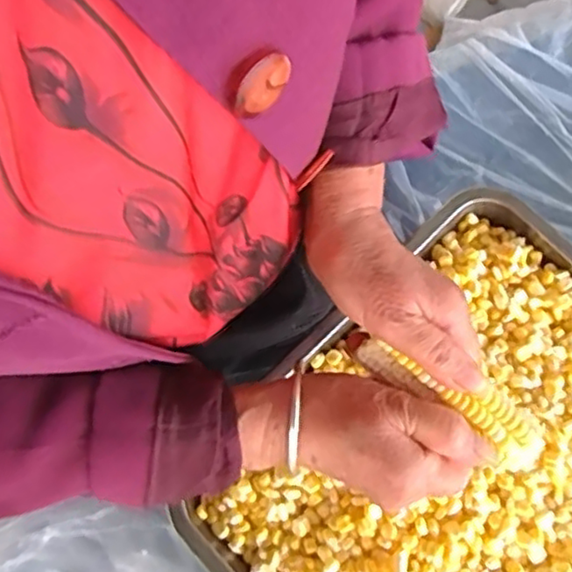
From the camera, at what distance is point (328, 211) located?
349 millimetres

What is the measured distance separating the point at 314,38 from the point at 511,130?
1.341ft

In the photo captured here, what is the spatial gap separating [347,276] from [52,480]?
0.610ft

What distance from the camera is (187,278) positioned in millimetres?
293

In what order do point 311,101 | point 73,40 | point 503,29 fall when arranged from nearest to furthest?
point 73,40, point 311,101, point 503,29

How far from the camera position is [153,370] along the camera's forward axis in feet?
1.171

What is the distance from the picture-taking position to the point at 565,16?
2.066 feet

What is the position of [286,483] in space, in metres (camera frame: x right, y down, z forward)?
(0.001, 0.139, 0.469)

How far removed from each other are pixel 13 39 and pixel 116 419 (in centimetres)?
21.1

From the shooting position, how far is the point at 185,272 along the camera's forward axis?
28.9 cm

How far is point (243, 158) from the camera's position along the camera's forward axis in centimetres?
27.9

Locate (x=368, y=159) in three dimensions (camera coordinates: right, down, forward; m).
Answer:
(0.044, -0.067, 0.349)

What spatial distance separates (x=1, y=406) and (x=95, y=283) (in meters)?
0.119

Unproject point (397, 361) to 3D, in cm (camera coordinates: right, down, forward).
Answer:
(6.0, 4.0, 35.5)

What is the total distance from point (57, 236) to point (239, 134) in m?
0.082

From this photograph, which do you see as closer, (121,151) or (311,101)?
(121,151)

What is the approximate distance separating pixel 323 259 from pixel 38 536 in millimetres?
286

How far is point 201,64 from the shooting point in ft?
0.708

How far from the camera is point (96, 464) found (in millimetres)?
344

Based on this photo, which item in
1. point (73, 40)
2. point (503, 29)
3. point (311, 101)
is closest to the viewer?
point (73, 40)

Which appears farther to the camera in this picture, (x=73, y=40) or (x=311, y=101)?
(x=311, y=101)

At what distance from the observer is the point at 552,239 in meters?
0.500
